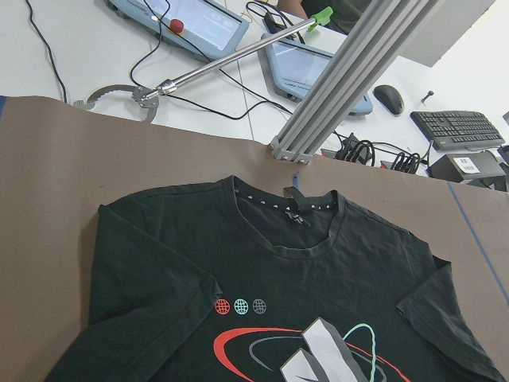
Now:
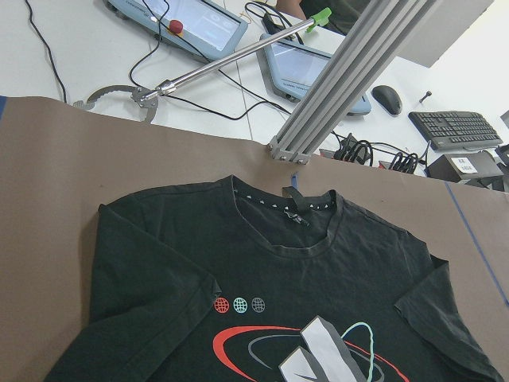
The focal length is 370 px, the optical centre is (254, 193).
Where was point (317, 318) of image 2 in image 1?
[319, 320]
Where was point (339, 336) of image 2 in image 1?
[341, 337]
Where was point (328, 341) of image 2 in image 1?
[330, 342]
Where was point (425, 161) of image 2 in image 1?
[427, 161]
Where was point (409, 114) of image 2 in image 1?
[411, 114]
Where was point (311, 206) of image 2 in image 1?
[312, 206]
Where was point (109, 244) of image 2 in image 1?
[109, 245]
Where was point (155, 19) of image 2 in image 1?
[156, 18]
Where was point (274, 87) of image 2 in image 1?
[275, 86]
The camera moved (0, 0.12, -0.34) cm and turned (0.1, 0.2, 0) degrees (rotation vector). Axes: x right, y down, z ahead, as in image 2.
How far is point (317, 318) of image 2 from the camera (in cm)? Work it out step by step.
Same point in image 1: (319, 320)
Lens distortion: small
With the camera's turn undone = (319, 320) rotated by (-0.1, -0.2, 0) degrees = (318, 321)
Disparity in y = 321 - 318 = 3 px, too small to triangulate
Depth by eye ≈ 46.1 cm
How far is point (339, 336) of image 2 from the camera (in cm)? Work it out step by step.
Same point in image 1: (341, 337)
Lens distortion: small
With the camera's turn undone = (341, 337) rotated by (-0.1, -0.2, 0) degrees = (340, 338)
Disparity in y = 338 - 336 = 2 px, too small to triangulate
Depth by eye ≈ 46.2 cm
